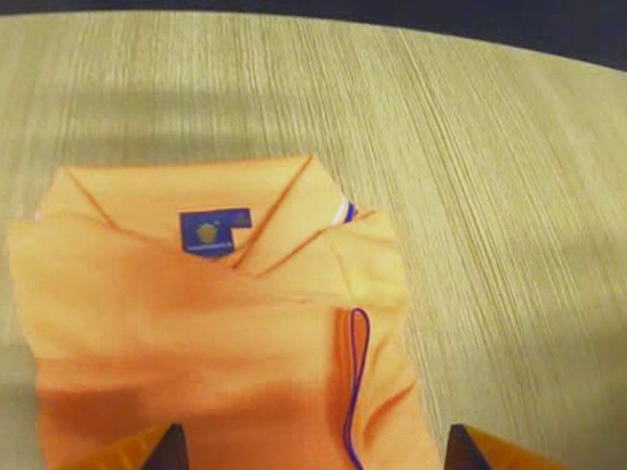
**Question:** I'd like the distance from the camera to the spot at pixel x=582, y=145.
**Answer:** The depth is 417 mm.

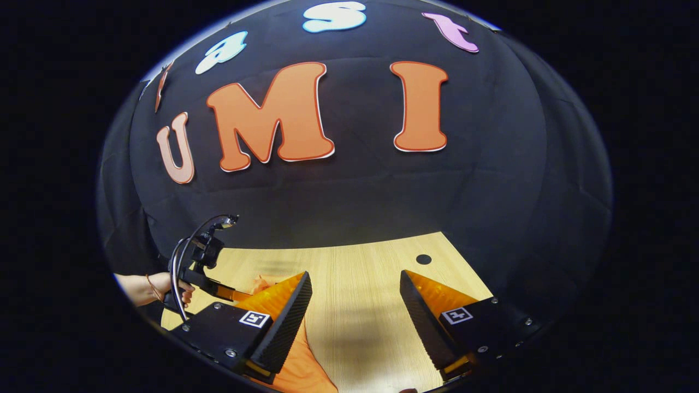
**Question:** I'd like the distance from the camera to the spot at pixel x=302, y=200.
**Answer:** The depth is 496 mm.

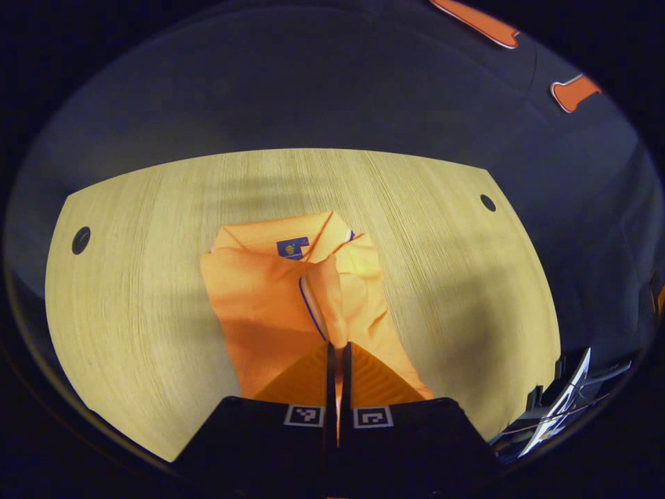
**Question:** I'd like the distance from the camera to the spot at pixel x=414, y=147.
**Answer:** The depth is 425 mm.

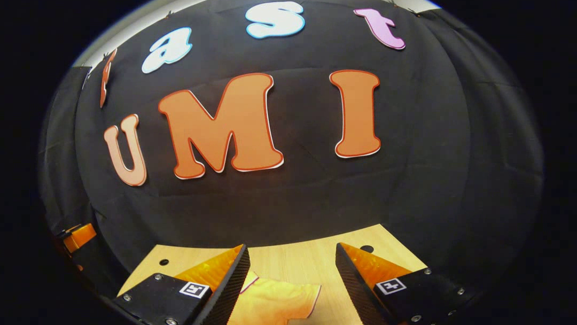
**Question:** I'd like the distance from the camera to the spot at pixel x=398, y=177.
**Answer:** The depth is 530 mm.

